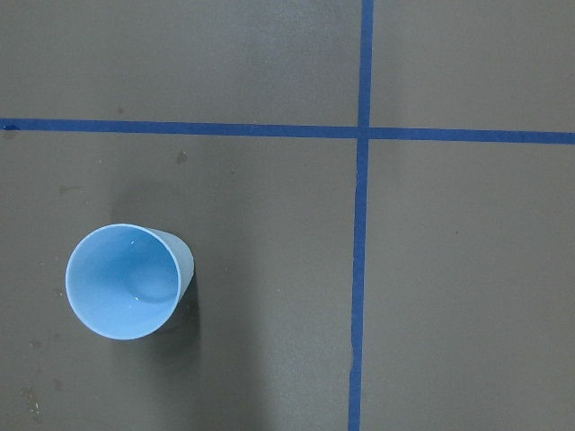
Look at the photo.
how far the spot at pixel [548, 342] from the spot at pixel [354, 148]
Report lengths in metres. Roughly is fine. Answer in JSON.
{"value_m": 0.24}
Estimate how far from the lens the spot at pixel [136, 37] is. Report lengths in metres. Roughly is fine. Answer in JSON.
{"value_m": 0.35}
depth of the spot at pixel [404, 215]
Report lengths in metres. Roughly is fine. Answer in JSON.
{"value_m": 0.36}
Please compute the straight-line distance between the spot at pixel [9, 245] and the spot at pixel [555, 214]. Report lengths in metres. Roughly is fine. Answer in JSON.
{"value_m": 0.47}
Camera distance of the spot at pixel [159, 40] in metres? Roughly is fine. Answer in JSON.
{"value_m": 0.35}
camera to the spot at pixel [354, 148] distance pls
Report lengths in metres. Roughly is fine. Answer in JSON.
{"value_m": 0.35}
Quick one: depth of the spot at pixel [555, 214] in metres? Roughly is fine. Answer in JSON.
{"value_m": 0.35}
